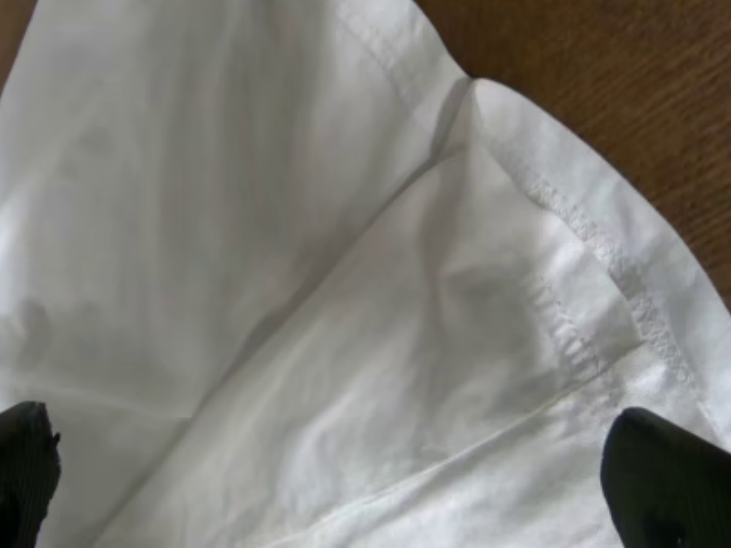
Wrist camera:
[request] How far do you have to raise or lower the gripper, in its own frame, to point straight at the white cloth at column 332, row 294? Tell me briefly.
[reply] Move 34 millimetres down.
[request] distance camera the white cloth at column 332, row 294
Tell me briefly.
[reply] Looks like 199 millimetres.
